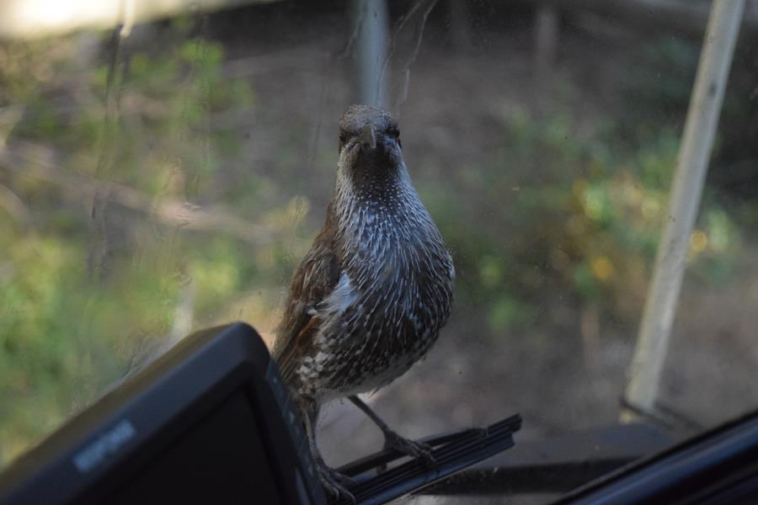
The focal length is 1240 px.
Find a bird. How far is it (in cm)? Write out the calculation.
Position in the image: (363, 286)
Edge pixels: (336, 495), (390, 114)
Apparent size = √((390 − 336)² + (495 − 114)²) = 385 px
Physical size ≈ 20.0 cm
Distance from the camera = focal length × physical size / apparent size = 1240 × 20.0 / 385 = 64.4 cm
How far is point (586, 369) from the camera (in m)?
0.884
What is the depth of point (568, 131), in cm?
80.5
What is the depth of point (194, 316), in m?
0.675
